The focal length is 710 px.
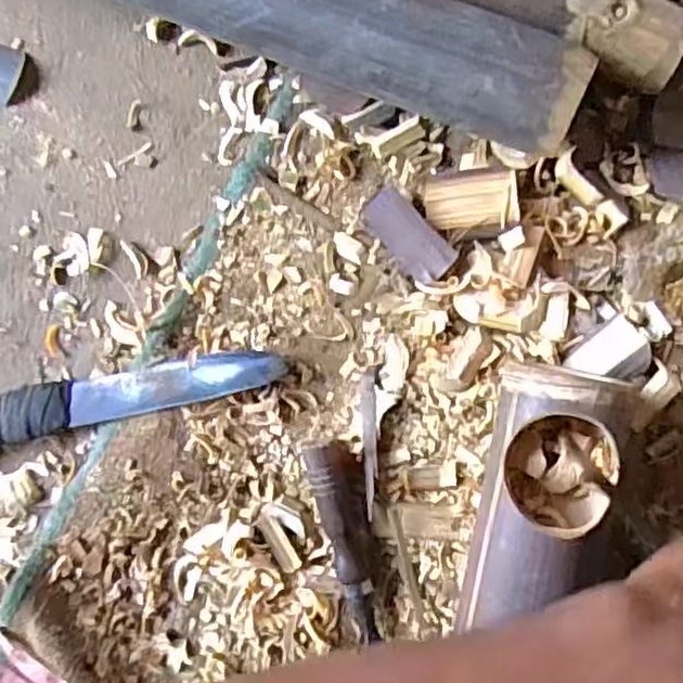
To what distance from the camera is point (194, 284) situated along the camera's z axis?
514 mm

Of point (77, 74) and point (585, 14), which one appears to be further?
point (77, 74)

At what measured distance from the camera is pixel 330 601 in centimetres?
49.1

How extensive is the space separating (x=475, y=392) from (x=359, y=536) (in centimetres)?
12.6

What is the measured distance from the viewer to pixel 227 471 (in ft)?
1.653

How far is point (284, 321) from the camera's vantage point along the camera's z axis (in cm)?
50.8

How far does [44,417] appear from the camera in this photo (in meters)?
0.507

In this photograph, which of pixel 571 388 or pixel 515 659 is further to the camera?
pixel 571 388

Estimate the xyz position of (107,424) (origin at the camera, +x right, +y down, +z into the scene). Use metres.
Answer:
(-0.164, 0.059, 0.510)

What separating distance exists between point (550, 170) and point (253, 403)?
262mm

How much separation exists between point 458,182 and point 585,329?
13.3cm

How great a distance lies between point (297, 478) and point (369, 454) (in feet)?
0.185

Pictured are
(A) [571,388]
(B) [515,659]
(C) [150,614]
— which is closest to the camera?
(B) [515,659]

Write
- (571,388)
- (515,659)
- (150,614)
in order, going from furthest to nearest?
(150,614)
(571,388)
(515,659)

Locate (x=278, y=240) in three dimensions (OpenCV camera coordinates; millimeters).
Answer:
(-44, -71, 509)

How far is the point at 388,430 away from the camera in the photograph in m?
0.493

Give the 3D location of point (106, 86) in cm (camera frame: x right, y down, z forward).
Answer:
(-16.9, -18.5, 53.1)

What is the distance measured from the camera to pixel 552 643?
248 millimetres

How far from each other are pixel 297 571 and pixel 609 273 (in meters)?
0.297

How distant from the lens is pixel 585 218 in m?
0.480

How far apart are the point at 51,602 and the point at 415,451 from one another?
0.897 feet

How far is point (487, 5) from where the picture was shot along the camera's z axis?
1.434ft
